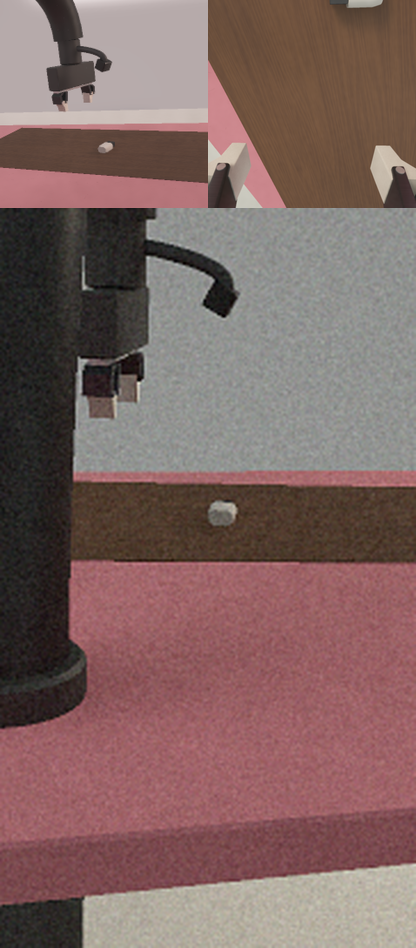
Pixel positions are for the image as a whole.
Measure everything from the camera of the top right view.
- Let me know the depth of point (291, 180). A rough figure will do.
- 26 centimeters.
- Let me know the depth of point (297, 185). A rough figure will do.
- 26 centimeters.
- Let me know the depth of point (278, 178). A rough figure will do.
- 26 centimeters.
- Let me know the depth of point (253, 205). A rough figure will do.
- 184 centimeters.
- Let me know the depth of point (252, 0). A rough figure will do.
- 15 centimeters.
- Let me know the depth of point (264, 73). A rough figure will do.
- 18 centimeters.
